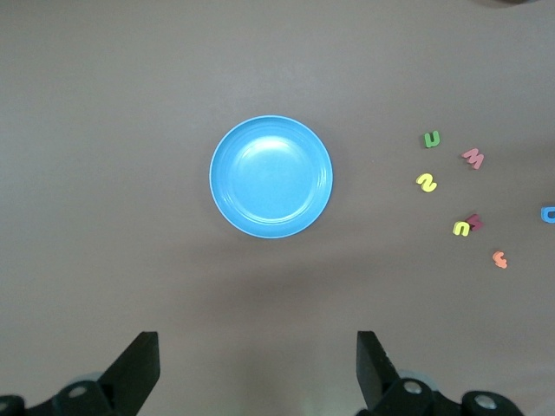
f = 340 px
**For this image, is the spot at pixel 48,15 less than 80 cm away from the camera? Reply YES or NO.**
YES.

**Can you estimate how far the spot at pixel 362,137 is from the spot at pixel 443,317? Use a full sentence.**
A straight line from the spot at pixel 443,317 to the spot at pixel 362,137 would be 36.1 cm long.

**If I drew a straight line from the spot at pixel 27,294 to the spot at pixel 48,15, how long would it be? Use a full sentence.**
The spot at pixel 48,15 lies at a distance from the spot at pixel 27,294 of about 46.7 cm.

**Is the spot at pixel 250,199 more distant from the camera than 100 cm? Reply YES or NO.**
NO.

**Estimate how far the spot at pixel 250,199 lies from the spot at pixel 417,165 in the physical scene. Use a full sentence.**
The spot at pixel 250,199 lies at a distance from the spot at pixel 417,165 of about 28.6 cm.

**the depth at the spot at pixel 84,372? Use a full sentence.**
Judging by eye, the spot at pixel 84,372 is 62.1 cm from the camera.

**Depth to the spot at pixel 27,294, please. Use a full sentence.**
Looking through the camera, the spot at pixel 27,294 is about 59.4 cm away.

